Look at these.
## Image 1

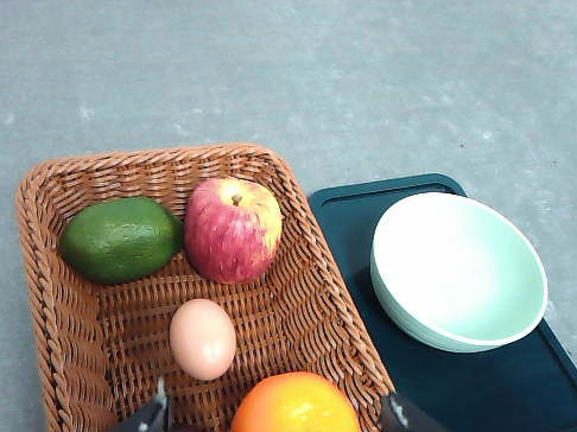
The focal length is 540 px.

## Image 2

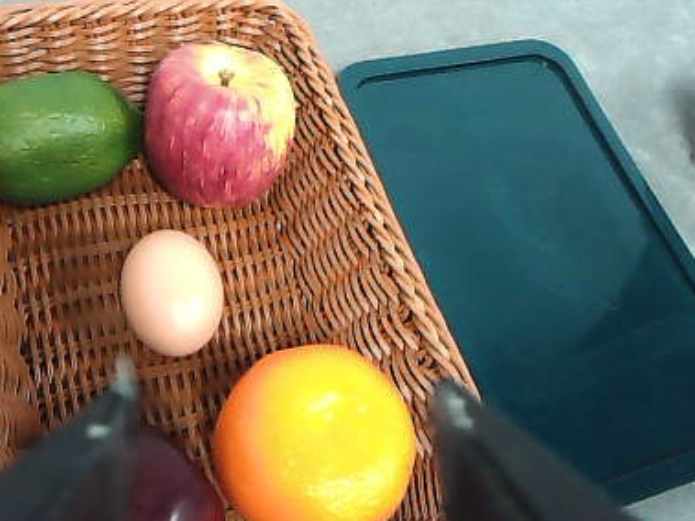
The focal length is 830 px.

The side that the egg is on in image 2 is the left.
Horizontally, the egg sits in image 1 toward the left.
